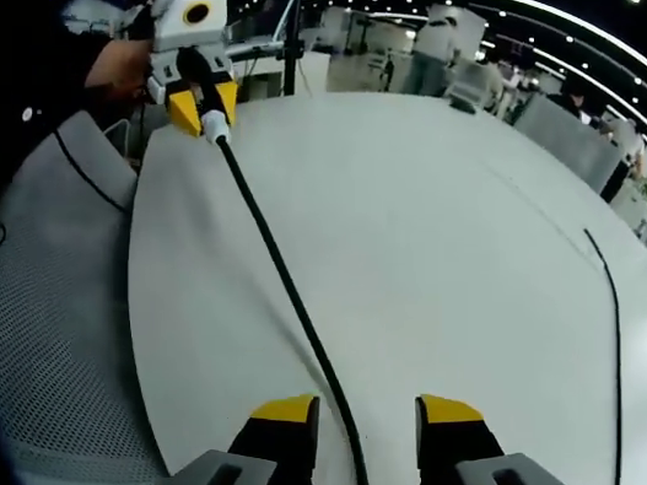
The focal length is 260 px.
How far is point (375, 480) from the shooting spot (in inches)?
4.18

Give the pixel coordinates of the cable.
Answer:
[282,270]

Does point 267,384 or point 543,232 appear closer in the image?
point 267,384

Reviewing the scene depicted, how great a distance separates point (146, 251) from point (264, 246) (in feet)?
0.441

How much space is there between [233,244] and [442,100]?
0.983 metres

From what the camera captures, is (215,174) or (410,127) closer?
(215,174)

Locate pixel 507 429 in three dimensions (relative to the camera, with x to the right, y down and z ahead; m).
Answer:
(0.134, 0.137, 0.119)

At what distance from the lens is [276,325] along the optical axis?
185 millimetres

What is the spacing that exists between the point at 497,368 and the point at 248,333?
7.89 inches

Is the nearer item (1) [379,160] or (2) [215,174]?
(2) [215,174]

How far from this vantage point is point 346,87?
11.233 ft

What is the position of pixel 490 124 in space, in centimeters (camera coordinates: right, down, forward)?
(56.9, -44.3, 71.8)

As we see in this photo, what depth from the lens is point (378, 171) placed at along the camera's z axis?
0.348 m

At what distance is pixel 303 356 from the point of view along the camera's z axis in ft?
0.554

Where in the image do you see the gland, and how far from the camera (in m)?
[215,124], 0.177 m

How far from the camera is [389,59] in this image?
3.423 meters

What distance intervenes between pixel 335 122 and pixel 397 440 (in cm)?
50.8

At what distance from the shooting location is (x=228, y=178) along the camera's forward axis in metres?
0.319

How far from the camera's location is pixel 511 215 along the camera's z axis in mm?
312
